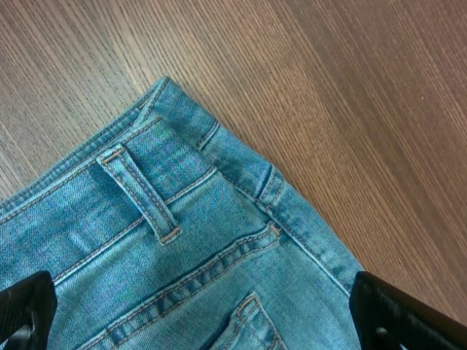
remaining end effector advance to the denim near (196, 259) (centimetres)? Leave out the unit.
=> 7.3
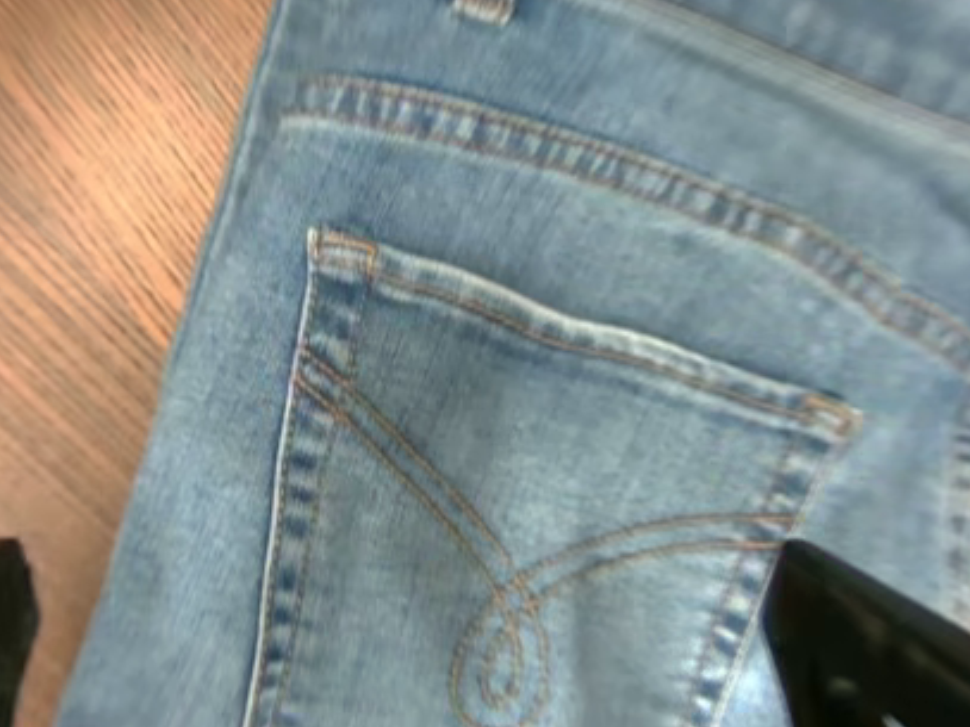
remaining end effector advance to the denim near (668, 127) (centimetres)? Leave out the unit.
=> 15.4
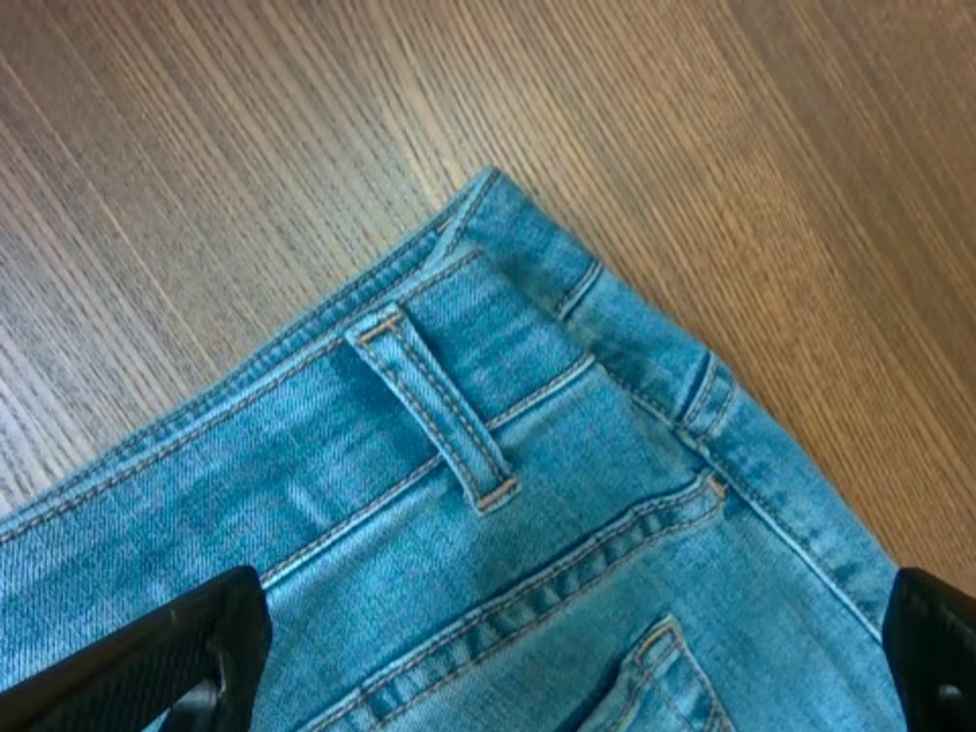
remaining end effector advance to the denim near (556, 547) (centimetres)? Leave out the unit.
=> 7.0
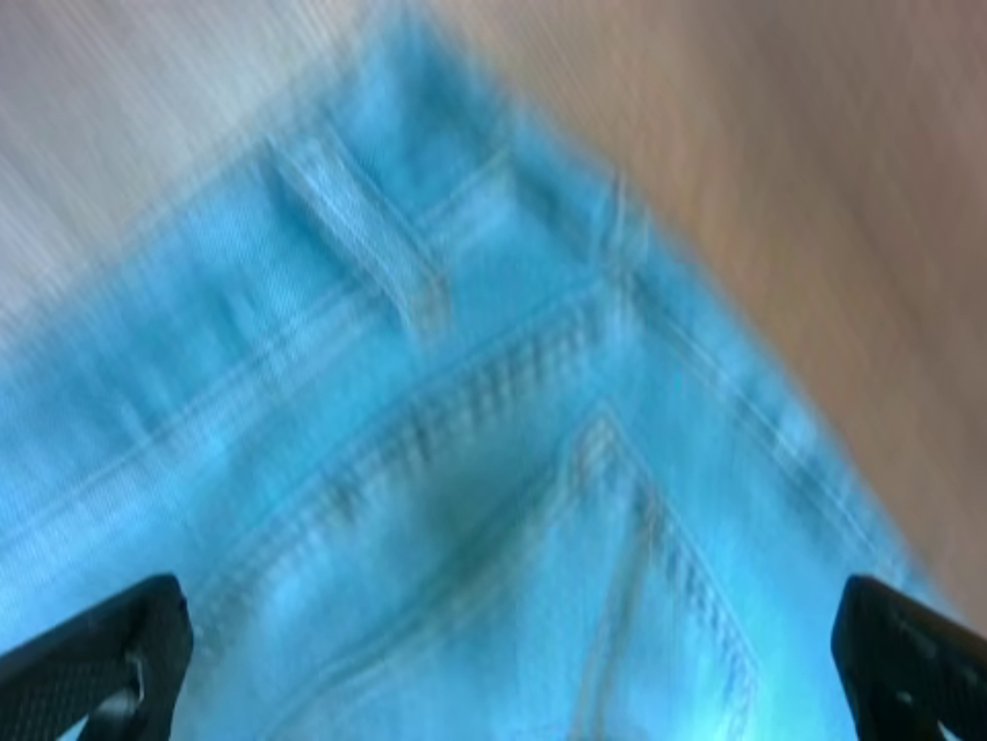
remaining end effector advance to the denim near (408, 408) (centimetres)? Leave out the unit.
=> 10.4
